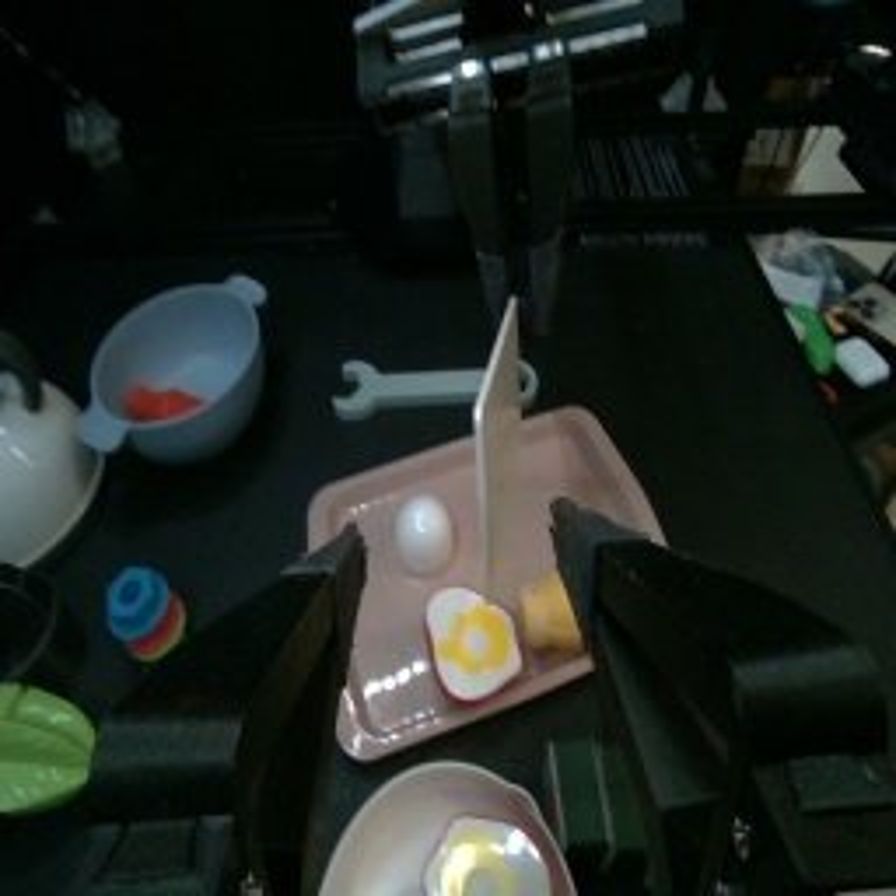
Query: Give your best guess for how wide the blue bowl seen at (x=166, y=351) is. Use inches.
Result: ~4.8 in
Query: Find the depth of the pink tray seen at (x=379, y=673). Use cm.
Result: ~33.2 cm
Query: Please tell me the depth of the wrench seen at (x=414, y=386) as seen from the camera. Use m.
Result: ~0.452 m
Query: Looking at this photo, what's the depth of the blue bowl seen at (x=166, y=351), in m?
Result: ~0.442 m
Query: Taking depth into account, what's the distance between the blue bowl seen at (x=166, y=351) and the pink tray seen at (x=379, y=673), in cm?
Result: ~27.1 cm
